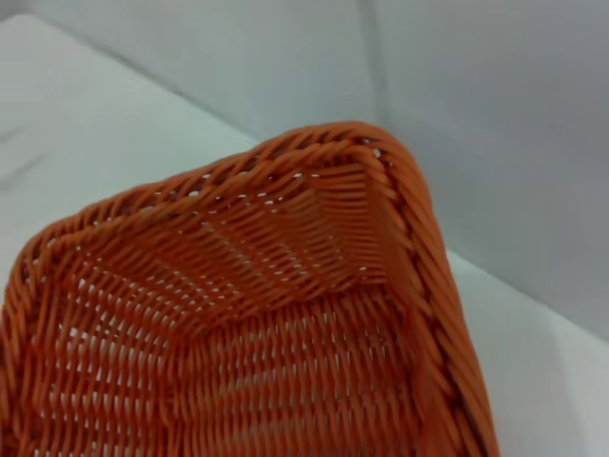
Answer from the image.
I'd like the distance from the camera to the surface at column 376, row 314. About 12.9 inches
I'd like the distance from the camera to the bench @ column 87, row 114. About 21.0 inches
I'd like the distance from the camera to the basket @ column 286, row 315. About 13.5 inches
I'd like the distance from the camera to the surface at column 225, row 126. About 19.2 inches
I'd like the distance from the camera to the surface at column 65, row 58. About 23.7 inches
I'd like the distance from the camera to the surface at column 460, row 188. About 12.2 inches
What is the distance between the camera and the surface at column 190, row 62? About 17.8 inches
